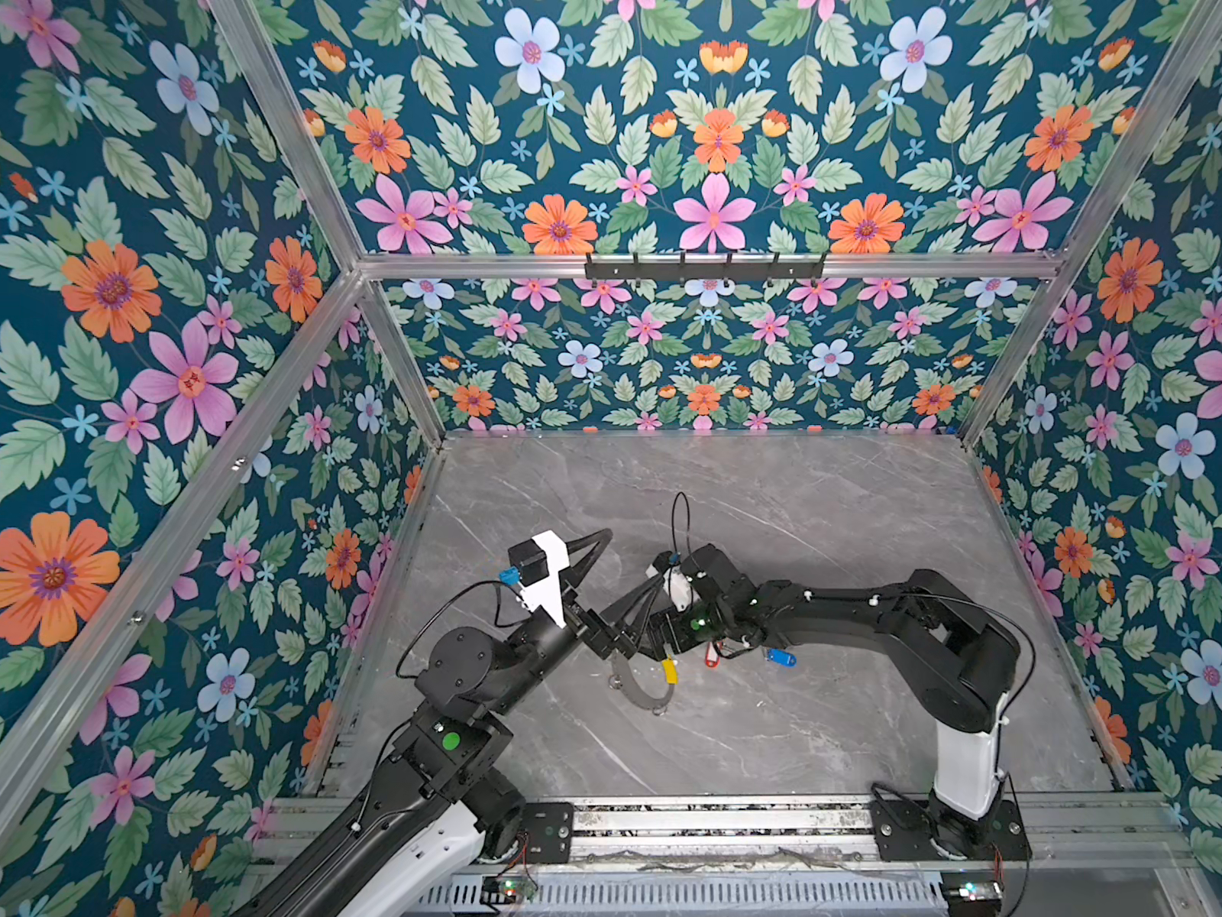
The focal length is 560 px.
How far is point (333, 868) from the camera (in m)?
0.45
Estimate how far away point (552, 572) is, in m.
0.52
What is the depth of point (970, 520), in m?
1.09
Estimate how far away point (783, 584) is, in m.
0.72
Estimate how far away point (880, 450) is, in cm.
120.8
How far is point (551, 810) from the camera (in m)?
0.77
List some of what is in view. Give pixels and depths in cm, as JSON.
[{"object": "aluminium front rail", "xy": [768, 831], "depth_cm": 76.6}]
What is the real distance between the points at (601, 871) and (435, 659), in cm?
44.0
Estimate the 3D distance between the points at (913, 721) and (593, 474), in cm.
72.9
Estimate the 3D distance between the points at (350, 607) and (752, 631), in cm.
71.4
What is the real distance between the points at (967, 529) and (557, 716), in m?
0.82
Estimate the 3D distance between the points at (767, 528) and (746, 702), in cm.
33.6
